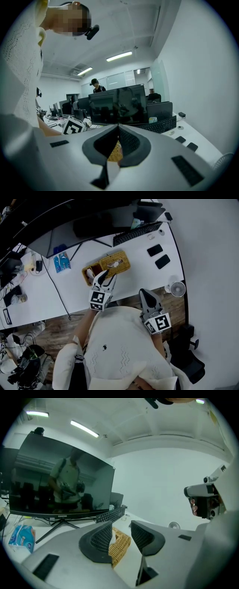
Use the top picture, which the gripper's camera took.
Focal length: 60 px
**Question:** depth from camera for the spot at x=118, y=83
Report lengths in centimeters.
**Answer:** Its depth is about 301.3cm.

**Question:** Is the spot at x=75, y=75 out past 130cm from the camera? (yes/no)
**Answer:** Yes.

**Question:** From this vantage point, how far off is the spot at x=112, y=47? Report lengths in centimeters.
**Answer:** Looks like 222.2cm.

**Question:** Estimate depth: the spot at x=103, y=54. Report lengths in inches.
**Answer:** That's 101.6in.

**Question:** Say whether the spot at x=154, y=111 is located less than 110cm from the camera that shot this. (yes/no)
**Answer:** Yes.

